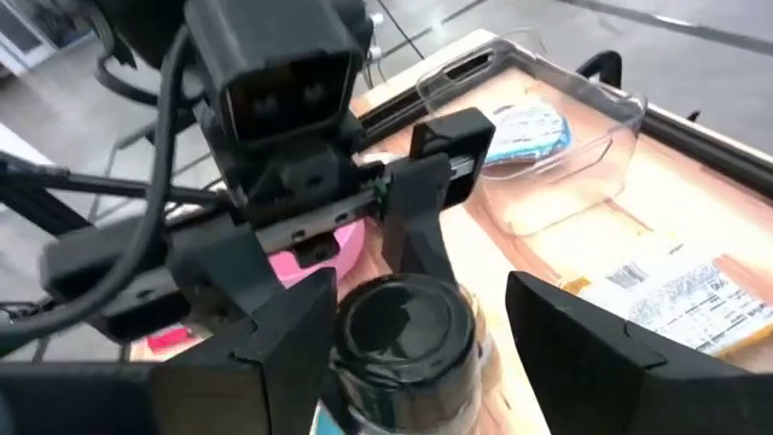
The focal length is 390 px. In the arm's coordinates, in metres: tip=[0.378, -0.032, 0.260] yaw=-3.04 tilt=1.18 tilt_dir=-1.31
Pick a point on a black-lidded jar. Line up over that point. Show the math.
Black-lidded jar: pixel (404, 360)
Spot straight below the gripper: (436, 307)
Gap right in the picture ≈ -0.009 m
Gap up in the picture ≈ -0.017 m
Picture right, in the arm's axes = (cos(yaw), sin(yaw)) = (cos(-3.04), sin(-3.04)) = (-0.995, -0.101)
Picture up, in the arm's axes = (-sin(yaw), cos(yaw)) = (0.101, -0.995)
Move = gap right × picture right + gap up × picture up = -0.009 × (-0.995, -0.101) + (-0.017) × (0.101, -0.995) = (0.007, 0.018) m
New position = tip + move = (0.378, -0.032) + (0.007, 0.018) = (0.385, -0.014) m
Length of the move = √(0.007² + 0.018²) = 0.019 m
Lined up to begin with (within 0.02 m)? 0.019 < 0.02, so yes
